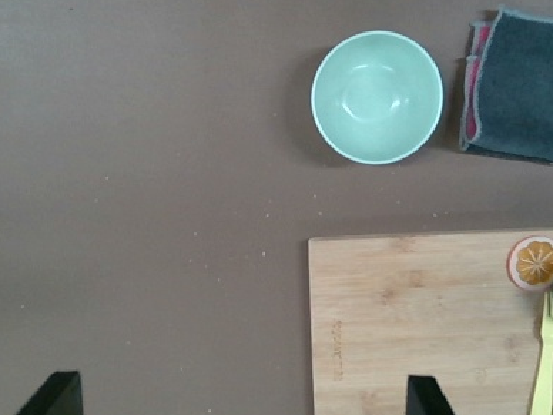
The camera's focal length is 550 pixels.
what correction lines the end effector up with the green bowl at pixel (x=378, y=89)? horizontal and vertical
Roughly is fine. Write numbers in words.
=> Ten centimetres right, then eleven centimetres up.
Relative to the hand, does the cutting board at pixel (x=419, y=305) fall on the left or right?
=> Right.
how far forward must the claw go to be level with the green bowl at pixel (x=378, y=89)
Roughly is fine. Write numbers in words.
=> Thirty-nine centimetres.
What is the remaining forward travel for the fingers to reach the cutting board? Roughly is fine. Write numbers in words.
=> Forty centimetres.
